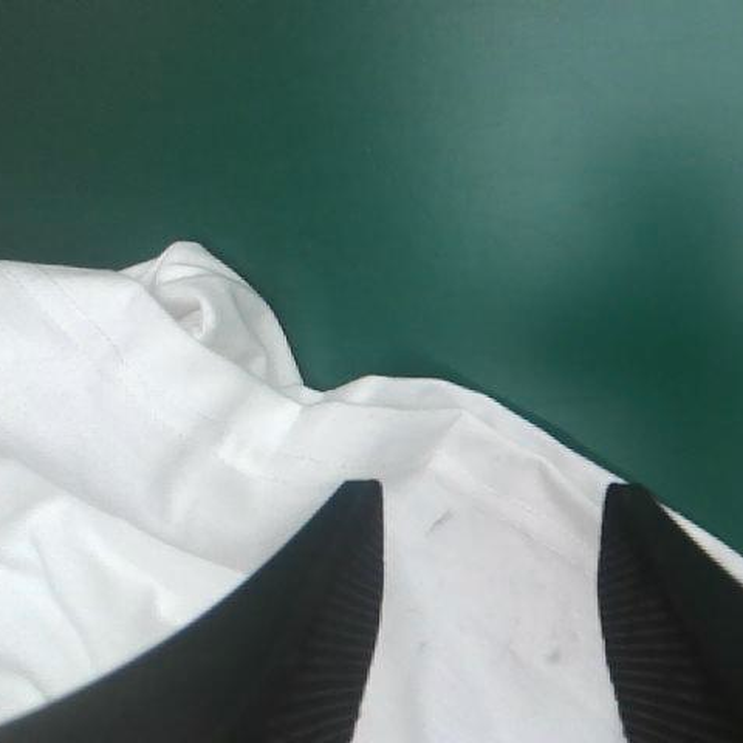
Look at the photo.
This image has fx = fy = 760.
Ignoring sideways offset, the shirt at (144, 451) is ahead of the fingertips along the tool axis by 3.5 inches.
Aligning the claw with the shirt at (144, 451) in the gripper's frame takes 3.8 inches to the left and 1.4 inches down.
